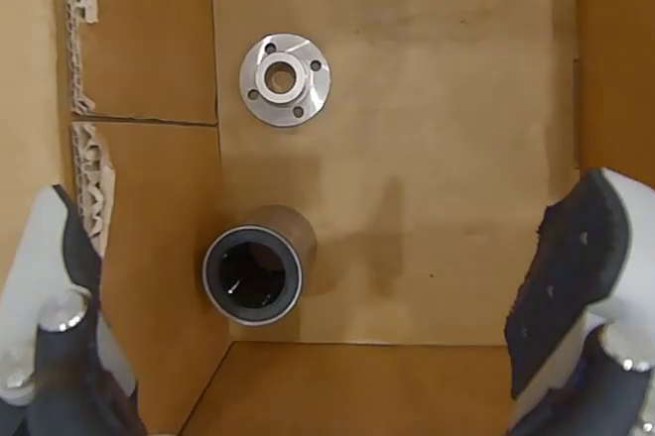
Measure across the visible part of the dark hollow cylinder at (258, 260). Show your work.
Actual size ≈ 4.9 cm
Edge pixels: (228, 230), (298, 300)
Apparent size = √((298 - 228)² + (300 - 230)²) = 99 px
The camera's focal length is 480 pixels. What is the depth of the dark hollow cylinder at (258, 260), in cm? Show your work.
Depth = focal length · actual size / apparent size = 480 · 4.9 / 99 = 23.8 cm
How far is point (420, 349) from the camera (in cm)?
29.2
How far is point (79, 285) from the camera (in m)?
0.092
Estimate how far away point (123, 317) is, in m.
0.175
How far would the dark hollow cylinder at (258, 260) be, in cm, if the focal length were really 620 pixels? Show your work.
Depth = focal length · actual size / apparent size = 620 · 4.9 / 99 = 30.7 cm
